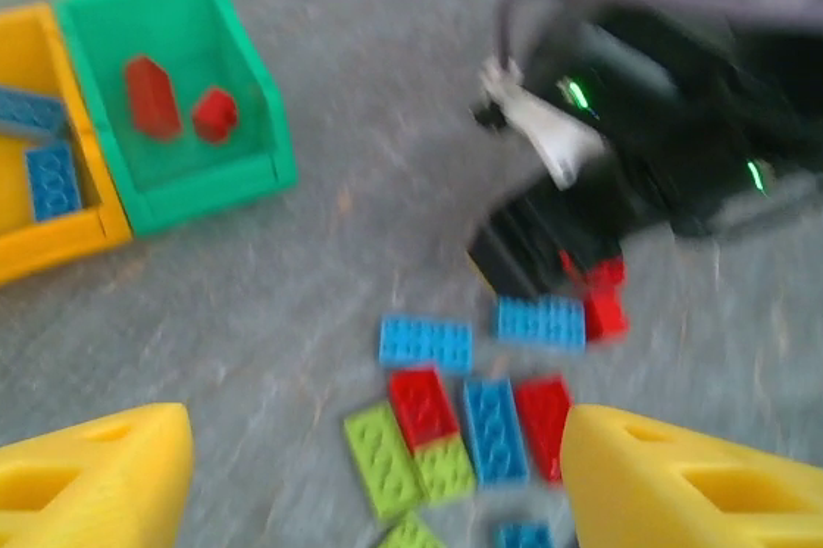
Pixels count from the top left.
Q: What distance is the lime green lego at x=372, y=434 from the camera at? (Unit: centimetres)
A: 37.3 centimetres
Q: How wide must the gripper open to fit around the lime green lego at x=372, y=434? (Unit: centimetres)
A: 3.3 centimetres
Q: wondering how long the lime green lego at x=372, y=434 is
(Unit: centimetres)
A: 6.5 centimetres
